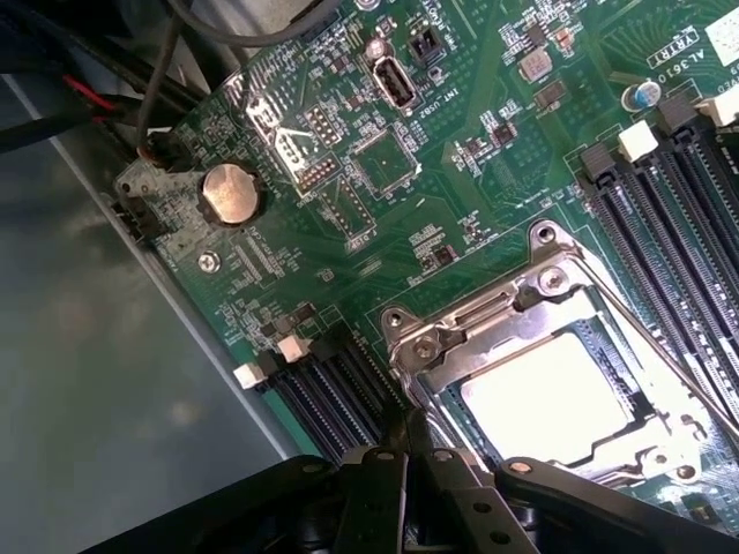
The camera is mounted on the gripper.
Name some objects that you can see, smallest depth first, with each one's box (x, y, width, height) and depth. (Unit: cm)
1. silver screw: [509, 462, 24, 12]; 10.1 cm
2. black cable: [167, 0, 175, 47]; 11.1 cm
3. blue capacitor: [621, 81, 41, 31]; 11.8 cm
4. black cable: [136, 14, 48, 143]; 12.6 cm
5. silver screw: [538, 267, 31, 28]; 13.8 cm
6. black RAM slot: [591, 190, 136, 220]; 13.9 cm
7. green motherboard: [118, 0, 621, 534]; 14.2 cm
8. silver screw: [413, 337, 25, 23]; 15.3 cm
9. silver screw: [197, 250, 24, 24]; 16.6 cm

